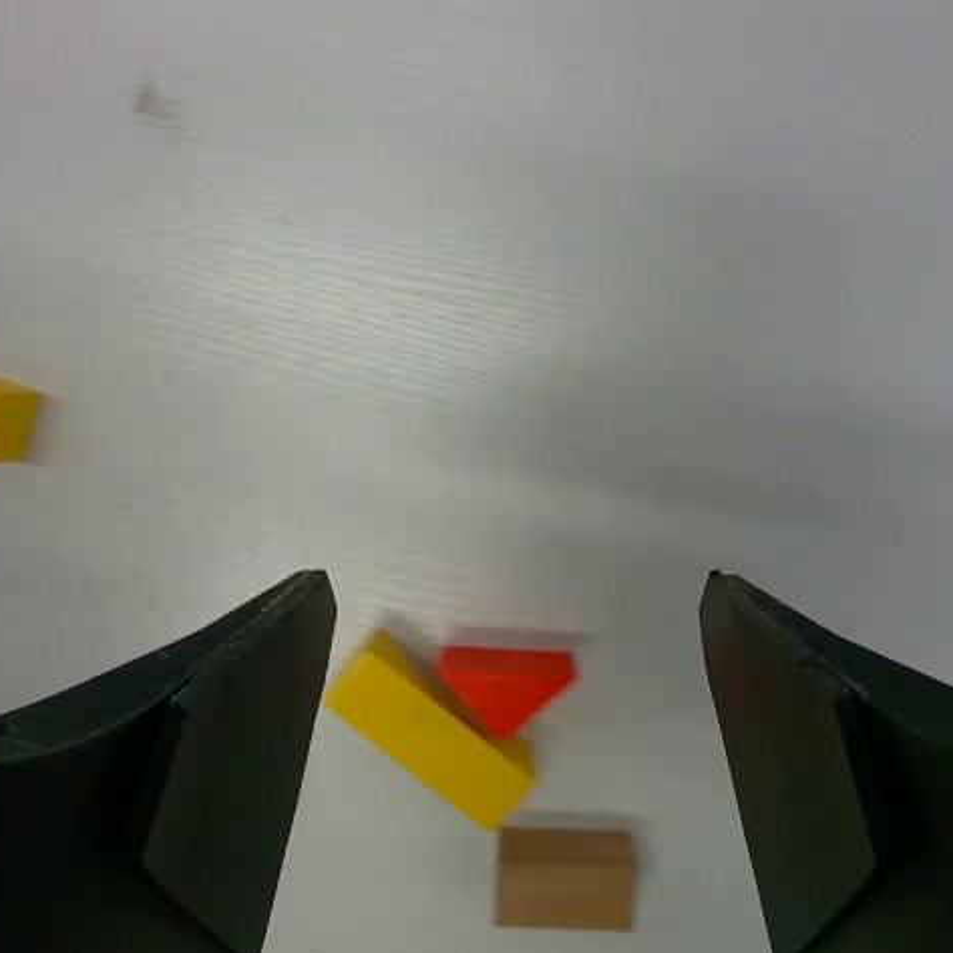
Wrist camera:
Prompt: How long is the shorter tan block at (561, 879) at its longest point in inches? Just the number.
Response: 1.9

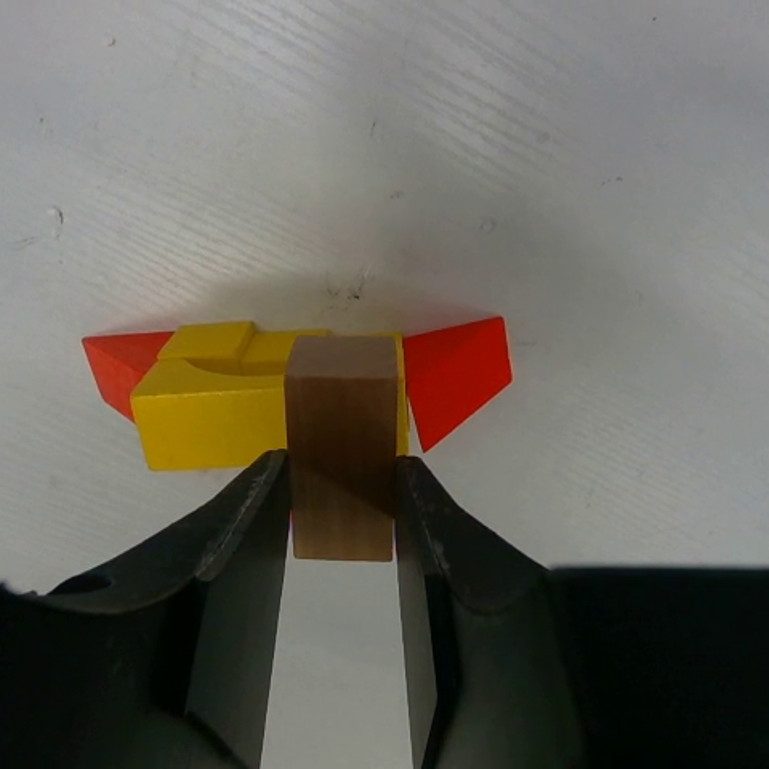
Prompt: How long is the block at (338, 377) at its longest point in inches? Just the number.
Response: 2.2

